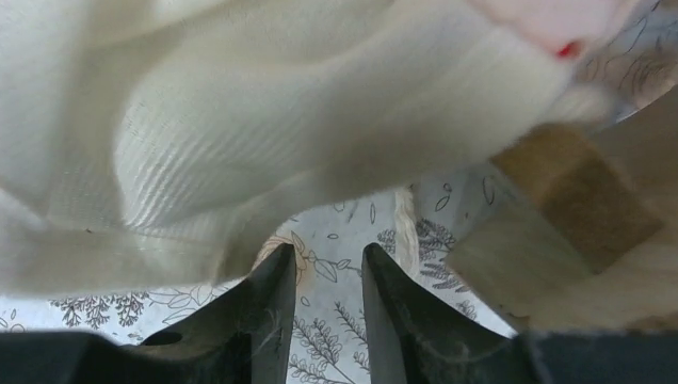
- the spot at pixel (670, 37) range from camera (centimeters): 18.5
- the spot at pixel (236, 1) range from camera (centimeters): 7.2
- the spot at pixel (441, 224) range from camera (centimeters): 19.0
- the spot at pixel (148, 19) range from camera (centimeters): 7.1
- the spot at pixel (212, 339) range from camera (centimeters): 7.3
- the spot at pixel (437, 228) range from camera (centimeters): 19.0
- the spot at pixel (218, 252) depth (from camera) (centimeters): 9.3
- point-to-point distance the spot at pixel (236, 1)–the spot at pixel (437, 228) (centimeters): 13.8
